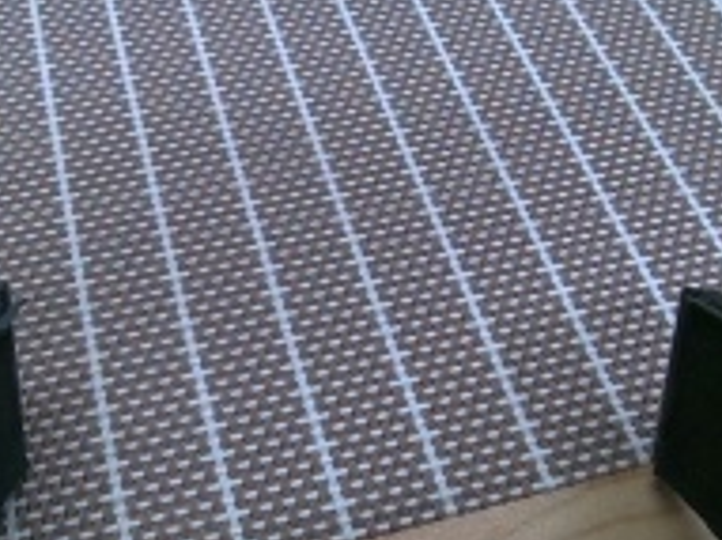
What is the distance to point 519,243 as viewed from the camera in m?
0.121

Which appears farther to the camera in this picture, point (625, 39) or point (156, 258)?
point (625, 39)

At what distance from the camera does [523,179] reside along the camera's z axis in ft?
0.417

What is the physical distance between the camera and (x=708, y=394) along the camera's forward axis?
86mm

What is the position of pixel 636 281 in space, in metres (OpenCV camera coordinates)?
(0.038, 0.002, 0.120)

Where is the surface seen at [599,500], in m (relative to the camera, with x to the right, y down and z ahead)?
(0.029, 0.028, 0.103)

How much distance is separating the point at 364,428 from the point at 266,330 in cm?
1.9

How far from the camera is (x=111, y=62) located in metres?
0.132

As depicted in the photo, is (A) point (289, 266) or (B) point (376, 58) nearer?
(A) point (289, 266)

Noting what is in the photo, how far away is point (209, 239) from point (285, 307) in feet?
0.050

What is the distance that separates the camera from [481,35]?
0.142m

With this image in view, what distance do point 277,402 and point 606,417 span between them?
0.042 metres

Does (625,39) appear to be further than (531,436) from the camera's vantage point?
Yes

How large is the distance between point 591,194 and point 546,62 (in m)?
0.027

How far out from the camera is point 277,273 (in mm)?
115

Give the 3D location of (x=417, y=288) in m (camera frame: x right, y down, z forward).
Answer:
(0.007, 0.003, 0.116)

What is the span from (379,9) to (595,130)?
42 mm

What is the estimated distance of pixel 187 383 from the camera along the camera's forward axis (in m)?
0.105

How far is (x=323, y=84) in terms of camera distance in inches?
5.25

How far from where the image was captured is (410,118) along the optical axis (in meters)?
0.131

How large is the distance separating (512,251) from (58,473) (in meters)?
0.069
